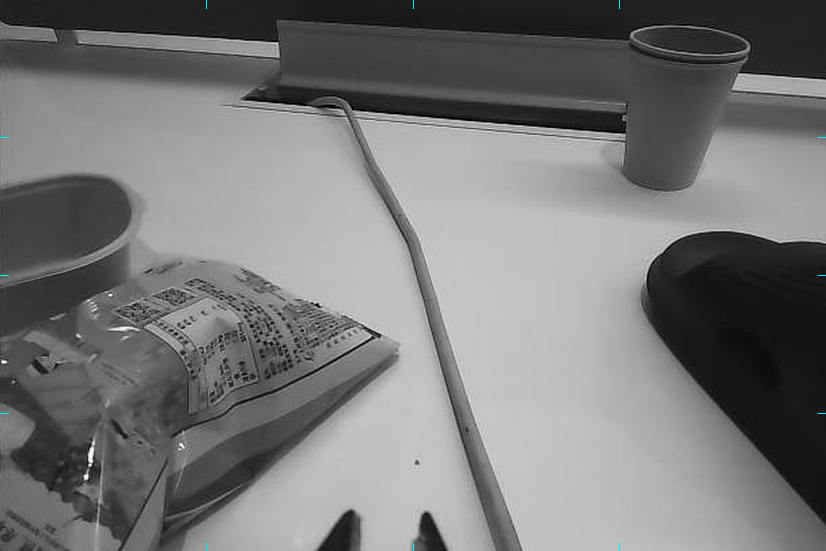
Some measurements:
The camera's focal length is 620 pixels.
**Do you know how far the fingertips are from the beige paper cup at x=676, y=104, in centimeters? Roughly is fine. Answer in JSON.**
{"result_cm": 39}

